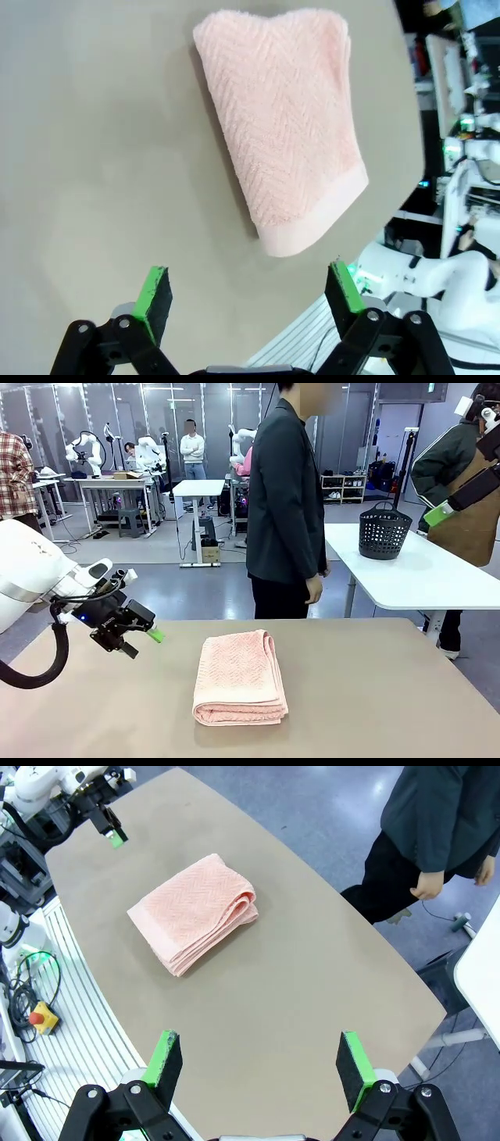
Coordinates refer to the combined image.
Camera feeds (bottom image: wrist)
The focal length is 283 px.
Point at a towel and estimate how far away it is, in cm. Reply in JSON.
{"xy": [195, 914], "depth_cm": 59.5}
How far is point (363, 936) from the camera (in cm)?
62.5
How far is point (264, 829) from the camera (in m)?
0.742
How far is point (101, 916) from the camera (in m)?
0.676
